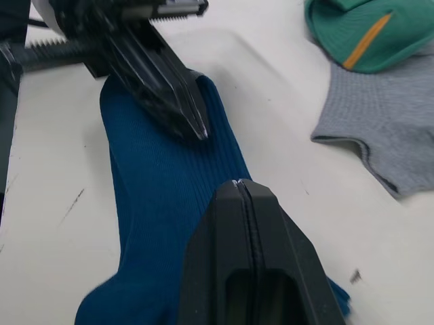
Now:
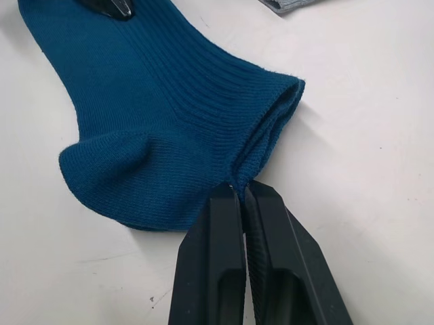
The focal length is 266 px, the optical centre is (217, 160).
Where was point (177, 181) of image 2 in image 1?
out of view
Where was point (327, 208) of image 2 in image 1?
out of view
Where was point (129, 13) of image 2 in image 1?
[205, 133]
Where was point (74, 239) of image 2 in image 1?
out of view
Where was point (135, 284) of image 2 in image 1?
out of view
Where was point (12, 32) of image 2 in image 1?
[88, 118]
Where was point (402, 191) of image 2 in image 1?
out of view
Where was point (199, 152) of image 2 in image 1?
out of view
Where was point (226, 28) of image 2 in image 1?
[307, 165]
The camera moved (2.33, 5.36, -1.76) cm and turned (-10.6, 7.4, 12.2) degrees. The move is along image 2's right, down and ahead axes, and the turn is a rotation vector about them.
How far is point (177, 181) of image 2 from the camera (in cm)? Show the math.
In image 1: out of view, so can't triangulate
Depth by eye ≈ 10.3 cm
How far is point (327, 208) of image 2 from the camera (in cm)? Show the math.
In image 1: out of view, so can't triangulate
Depth by eye ≈ 12.0 cm
